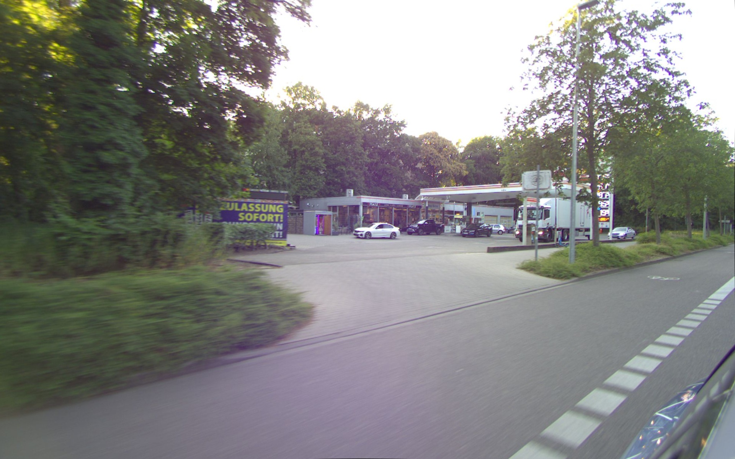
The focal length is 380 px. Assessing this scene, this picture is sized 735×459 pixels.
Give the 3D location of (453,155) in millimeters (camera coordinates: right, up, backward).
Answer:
(18222, 13561, -76322)

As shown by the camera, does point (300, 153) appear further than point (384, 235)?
Yes

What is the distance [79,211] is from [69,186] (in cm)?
67

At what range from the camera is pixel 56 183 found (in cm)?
1011

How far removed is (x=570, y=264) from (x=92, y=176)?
13700 millimetres

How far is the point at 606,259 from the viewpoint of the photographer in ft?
44.4

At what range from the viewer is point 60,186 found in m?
10.2

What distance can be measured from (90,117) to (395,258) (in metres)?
10.4

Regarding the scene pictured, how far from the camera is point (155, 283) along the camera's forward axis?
4.63 m

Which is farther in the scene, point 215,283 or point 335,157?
point 335,157

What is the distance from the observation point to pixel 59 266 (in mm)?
8011

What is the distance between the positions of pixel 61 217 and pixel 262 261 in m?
5.62

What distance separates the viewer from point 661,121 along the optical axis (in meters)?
13.3

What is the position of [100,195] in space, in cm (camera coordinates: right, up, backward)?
(-689, 75, -996)

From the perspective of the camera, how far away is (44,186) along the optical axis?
54.2 feet

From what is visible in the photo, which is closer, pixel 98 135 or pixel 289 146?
pixel 98 135

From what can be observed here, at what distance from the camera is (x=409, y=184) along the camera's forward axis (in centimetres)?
7858

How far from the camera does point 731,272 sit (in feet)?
41.5

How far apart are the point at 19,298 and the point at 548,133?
13875 mm

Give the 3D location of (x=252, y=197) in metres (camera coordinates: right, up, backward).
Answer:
(-6.39, 1.56, -22.14)

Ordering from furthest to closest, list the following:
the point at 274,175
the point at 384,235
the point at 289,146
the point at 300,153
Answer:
the point at 289,146, the point at 300,153, the point at 274,175, the point at 384,235

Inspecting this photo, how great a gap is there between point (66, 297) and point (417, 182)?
7116 cm

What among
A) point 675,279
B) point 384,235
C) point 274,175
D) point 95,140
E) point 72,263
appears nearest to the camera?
point 72,263
